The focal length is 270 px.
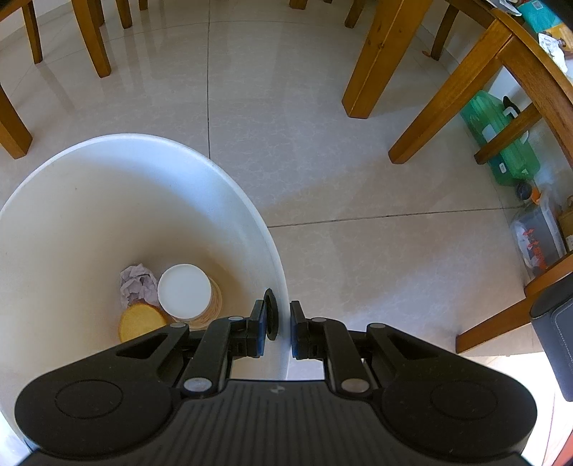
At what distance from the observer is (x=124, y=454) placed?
31mm

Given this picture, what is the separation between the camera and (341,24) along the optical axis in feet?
2.915

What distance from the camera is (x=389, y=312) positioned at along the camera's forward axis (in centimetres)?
50.3

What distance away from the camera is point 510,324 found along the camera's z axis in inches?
16.14

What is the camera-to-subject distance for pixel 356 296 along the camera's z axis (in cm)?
50.2

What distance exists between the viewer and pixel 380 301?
507 millimetres

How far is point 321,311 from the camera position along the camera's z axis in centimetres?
48.2

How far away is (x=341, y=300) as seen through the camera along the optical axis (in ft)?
1.623

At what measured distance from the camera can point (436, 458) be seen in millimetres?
31
